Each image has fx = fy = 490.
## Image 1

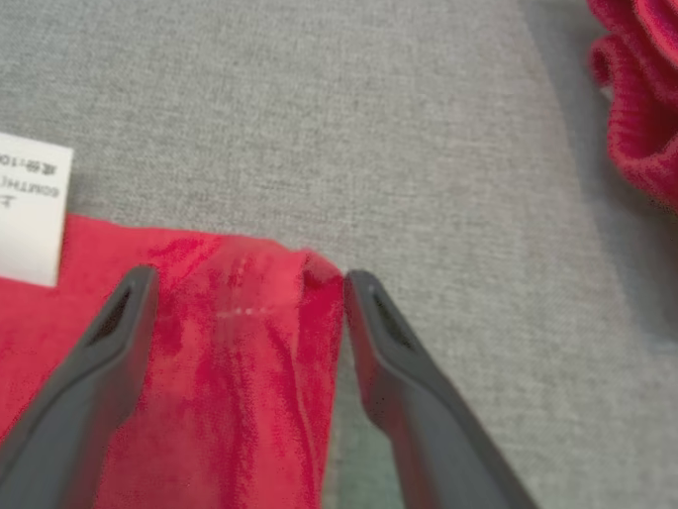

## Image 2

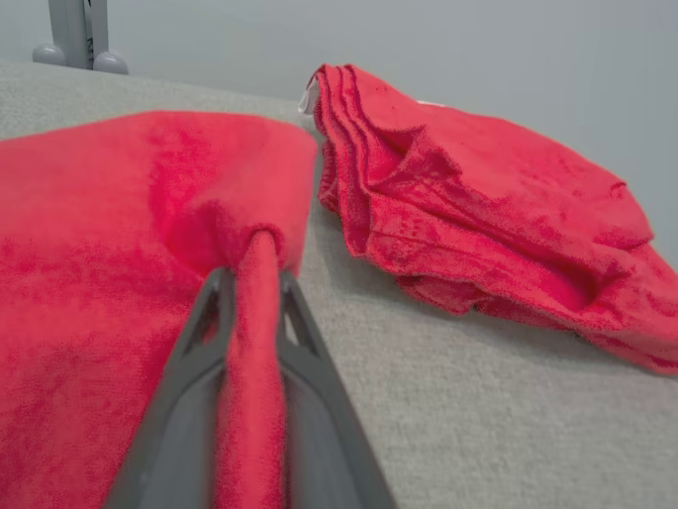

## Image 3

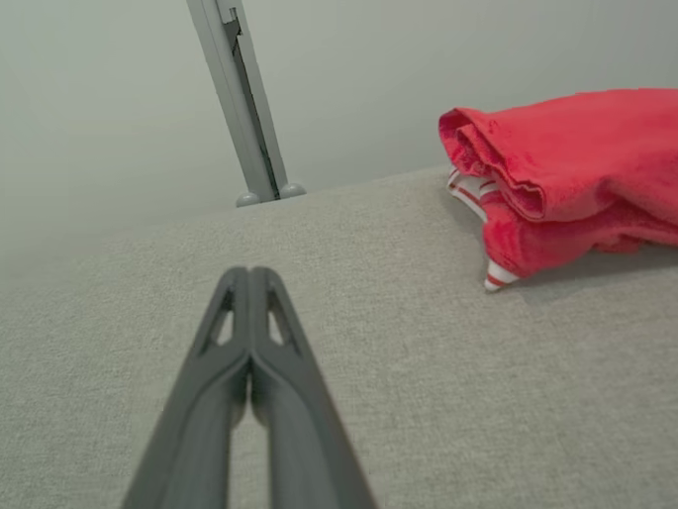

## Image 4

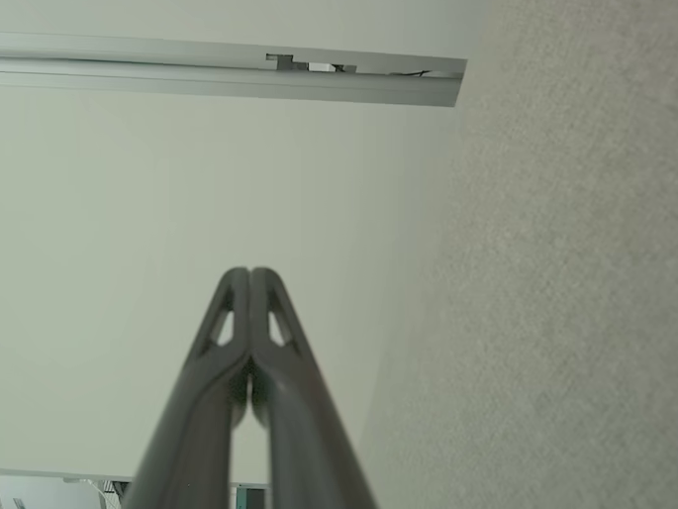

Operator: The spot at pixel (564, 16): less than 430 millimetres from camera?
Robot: yep
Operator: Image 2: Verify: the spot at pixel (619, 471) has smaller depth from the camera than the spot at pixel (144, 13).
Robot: yep
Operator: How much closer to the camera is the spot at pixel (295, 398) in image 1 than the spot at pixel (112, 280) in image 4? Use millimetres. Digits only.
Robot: 728
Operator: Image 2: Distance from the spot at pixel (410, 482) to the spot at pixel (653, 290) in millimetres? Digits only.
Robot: 121
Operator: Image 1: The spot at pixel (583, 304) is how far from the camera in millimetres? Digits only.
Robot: 128
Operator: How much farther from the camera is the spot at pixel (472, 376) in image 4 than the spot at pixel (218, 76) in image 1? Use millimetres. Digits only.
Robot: 172
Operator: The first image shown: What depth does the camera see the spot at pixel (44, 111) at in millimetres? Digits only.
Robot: 117
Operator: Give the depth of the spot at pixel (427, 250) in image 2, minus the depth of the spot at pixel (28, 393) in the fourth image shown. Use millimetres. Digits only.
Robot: -796
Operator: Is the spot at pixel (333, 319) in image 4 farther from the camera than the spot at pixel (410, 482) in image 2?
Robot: yep
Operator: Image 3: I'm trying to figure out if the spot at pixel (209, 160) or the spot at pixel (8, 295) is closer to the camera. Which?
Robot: spot at pixel (8, 295)
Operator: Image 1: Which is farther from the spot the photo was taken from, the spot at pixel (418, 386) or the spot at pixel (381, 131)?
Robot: spot at pixel (381, 131)
